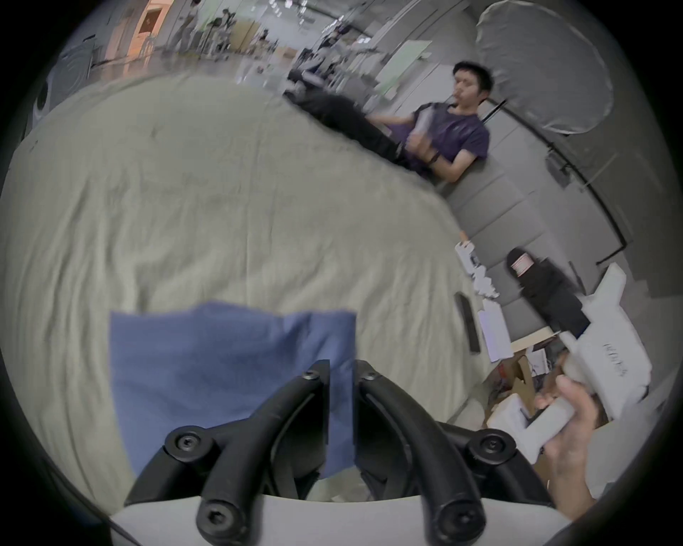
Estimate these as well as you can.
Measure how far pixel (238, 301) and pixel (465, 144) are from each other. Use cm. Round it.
112 centimetres

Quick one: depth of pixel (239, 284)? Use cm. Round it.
24 centimetres

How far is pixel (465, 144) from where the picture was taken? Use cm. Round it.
74 centimetres

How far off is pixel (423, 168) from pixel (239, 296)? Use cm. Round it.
98 centimetres

